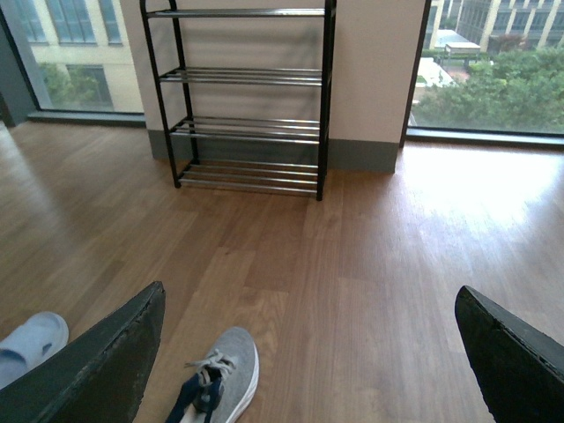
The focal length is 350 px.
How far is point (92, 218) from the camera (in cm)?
105.2
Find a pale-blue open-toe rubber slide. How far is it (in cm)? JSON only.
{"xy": [41, 337], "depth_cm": 67.2}
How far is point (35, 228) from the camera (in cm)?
100.8
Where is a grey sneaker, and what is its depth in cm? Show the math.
Pixel: (216, 396)
Opposite edges: (196, 372), (253, 394)
Size in the image = √((253 - 196)² + (394 - 372)²) = 61 px
Physical size ≈ 10.3 cm
Depth = focal length × physical size / size in the image = 350 × 10.3 / 61 = 59.1 cm
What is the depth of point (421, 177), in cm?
134.5
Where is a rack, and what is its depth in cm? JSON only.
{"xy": [204, 172], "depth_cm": 134.6}
